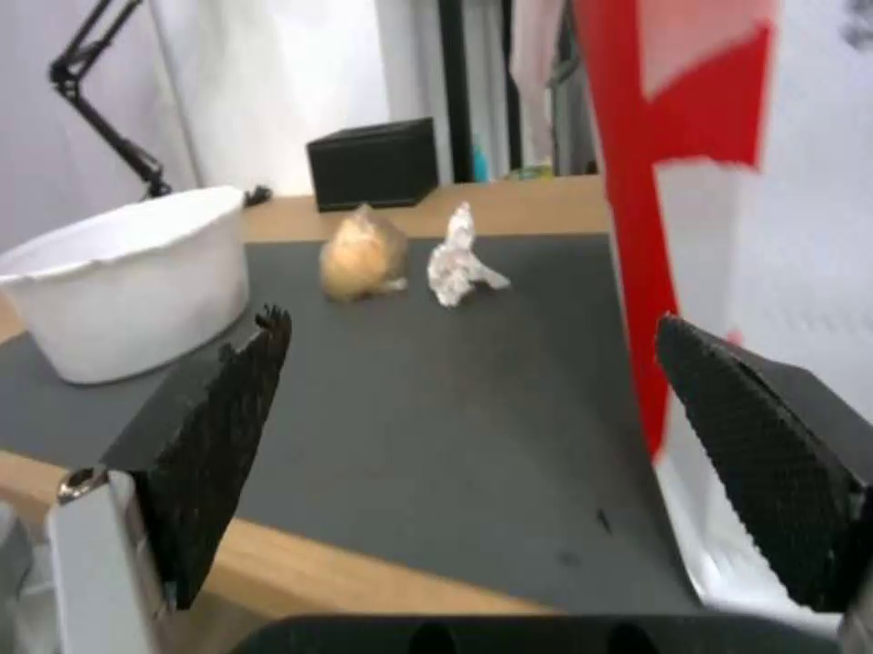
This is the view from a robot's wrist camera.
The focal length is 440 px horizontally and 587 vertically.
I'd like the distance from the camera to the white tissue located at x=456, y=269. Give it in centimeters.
44.0 centimeters

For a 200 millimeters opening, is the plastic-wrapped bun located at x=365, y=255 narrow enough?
yes

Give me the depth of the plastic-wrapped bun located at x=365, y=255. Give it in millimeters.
461 millimeters

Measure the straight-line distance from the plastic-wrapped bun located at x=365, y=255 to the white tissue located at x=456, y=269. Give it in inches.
3.8 inches

